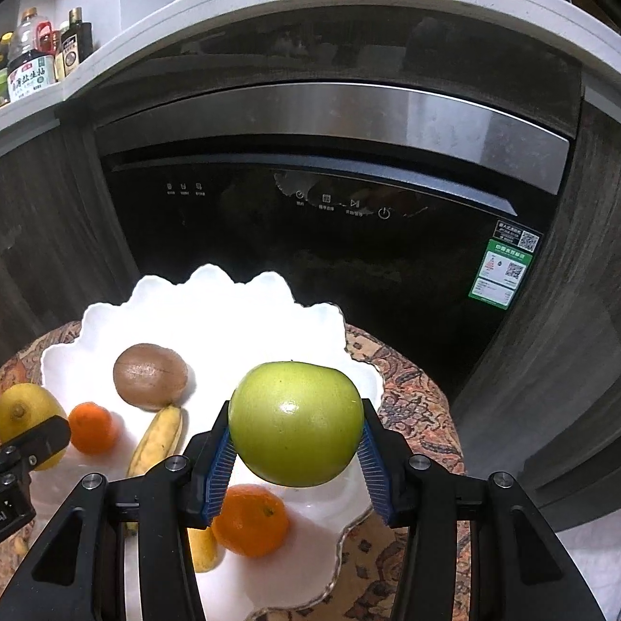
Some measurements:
Once the image is turned upside down by a half-turn rotation, is the kiwi at (149, 374) on the right or left of the green apple at (295, 417)? -> right
If you removed whichever of the green apple at (295, 417) or the kiwi at (149, 374) is further left in the image, which would remain? -> the green apple
With a depth crop keeping only points farther than some threshold, which of the green apple at (295, 417) or the kiwi at (149, 374) could be kept while the other is removed? -> the kiwi
